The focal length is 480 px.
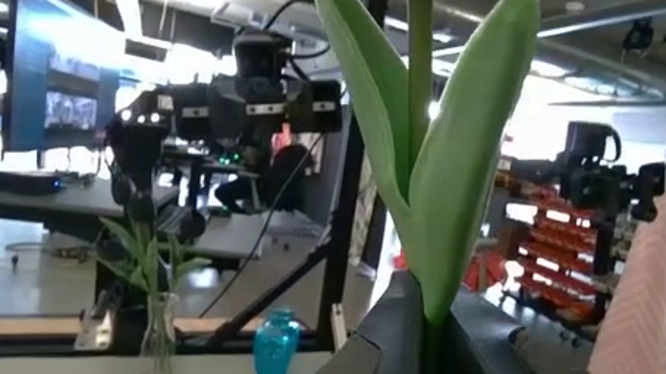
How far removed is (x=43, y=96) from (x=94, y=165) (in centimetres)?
43.4

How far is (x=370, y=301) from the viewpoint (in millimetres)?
3817

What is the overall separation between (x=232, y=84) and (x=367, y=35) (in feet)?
1.599

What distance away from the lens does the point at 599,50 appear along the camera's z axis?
17.127 feet

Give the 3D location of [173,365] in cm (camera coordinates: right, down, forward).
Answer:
(-26.9, 30.5, 81.7)

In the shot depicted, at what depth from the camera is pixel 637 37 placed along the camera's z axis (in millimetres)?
5047

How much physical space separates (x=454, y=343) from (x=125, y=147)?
809 millimetres

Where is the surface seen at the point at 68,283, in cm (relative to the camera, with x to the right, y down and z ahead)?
(-173.2, 64.4, 326.3)

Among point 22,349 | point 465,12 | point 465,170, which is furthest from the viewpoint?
point 465,12

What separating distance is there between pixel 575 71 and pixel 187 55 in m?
4.349

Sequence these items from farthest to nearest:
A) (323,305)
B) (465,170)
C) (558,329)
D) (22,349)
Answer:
1. (558,329)
2. (323,305)
3. (22,349)
4. (465,170)

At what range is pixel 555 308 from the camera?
3.768m

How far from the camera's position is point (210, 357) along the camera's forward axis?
86.2 centimetres

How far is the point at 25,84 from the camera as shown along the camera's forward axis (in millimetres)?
1263

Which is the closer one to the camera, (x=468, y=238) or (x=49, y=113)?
(x=468, y=238)

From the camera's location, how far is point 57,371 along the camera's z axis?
2.458ft

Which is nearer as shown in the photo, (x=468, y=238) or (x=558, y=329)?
(x=468, y=238)

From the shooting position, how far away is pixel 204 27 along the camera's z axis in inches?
212.50

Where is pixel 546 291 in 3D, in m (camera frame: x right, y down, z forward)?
(1.862, 0.906, 3.930)

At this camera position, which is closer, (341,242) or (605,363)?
(341,242)

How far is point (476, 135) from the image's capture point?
0.084 m

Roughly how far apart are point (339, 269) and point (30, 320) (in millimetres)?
583

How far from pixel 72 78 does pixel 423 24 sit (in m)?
1.632
